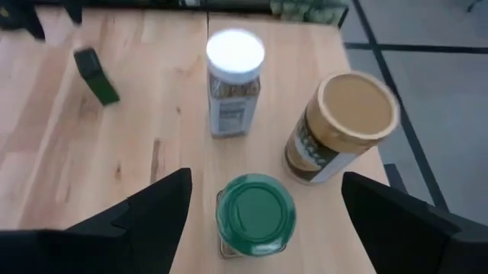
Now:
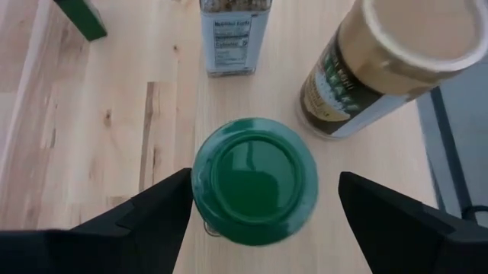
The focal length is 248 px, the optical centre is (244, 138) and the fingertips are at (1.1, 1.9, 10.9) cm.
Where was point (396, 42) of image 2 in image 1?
[340, 122]
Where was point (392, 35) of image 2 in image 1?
[337, 118]
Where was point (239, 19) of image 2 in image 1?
[237, 101]
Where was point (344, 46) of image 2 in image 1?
[310, 121]
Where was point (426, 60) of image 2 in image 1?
[359, 133]
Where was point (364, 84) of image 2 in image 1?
[325, 146]
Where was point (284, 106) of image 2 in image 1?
[272, 158]
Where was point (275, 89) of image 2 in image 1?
[265, 146]
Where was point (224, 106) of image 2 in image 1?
[225, 161]
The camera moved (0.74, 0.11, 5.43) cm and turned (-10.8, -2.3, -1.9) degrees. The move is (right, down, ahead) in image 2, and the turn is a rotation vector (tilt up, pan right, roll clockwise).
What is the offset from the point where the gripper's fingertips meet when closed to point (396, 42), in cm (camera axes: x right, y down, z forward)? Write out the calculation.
Match in image 1: (340, 122)
Lens distortion: small
Without the rotation = (340, 122) rotated by (10.8, 2.3, 1.9) degrees = (356, 77)
Shift in x = 356 - 396 = -40 px
Pixels from centre = 356 - 244 = 112 px
Depth = (focal length * move right - pixels from centre * move ahead) / shift = (248 * 0.74 - 112 * 5.43) / (-40) = (183.52 - 608.16) / (-40) = -424.64 / (-40) = 10.6 cm
Right of the camera = (x - centre x) * depth / focal length = (396 - 244) * 10.6 / 248 = 6.5 cm
Down from the camera = (y - centre y) * depth / focal length = (42 - 138) * 10.6 / 248 = -4.1 cm
Offset = (right, down, depth) - fingertips = (6.5, -4.1, 10.6) - (1.1, 1.9, 10.9) = (5.4, -6.0, -0.3) cm
If I closed now, would that point be between the fingertips? no
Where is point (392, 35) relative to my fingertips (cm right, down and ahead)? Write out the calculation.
Match in image 1: (337, 118)
Lens distortion: small
Without the rotation = (337, 118) rotated by (10.8, 2.3, 1.9) degrees = (353, 72)
Shift in x = 353 - 392 = -39 px
Pixels from centre = 353 - 244 = 109 px
Depth = (focal length * move right - pixels from centre * move ahead) / shift = (248 * 0.74 - 109 * 5.43) / (-39) = (183.52 - 591.87) / (-39) = -408.35 / (-39) = 10.5 cm
Right of the camera = (x - centre x) * depth / focal length = (392 - 244) * 10.5 / 248 = 6.3 cm
Down from the camera = (y - centre y) * depth / focal length = (35 - 138) * 10.5 / 248 = -4.4 cm
Offset = (right, down, depth) - fingertips = (6.3, -4.4, 10.5) - (1.1, 1.9, 10.9) = (5.2, -6.3, -0.4) cm
If I closed now, would that point be between the fingertips? no
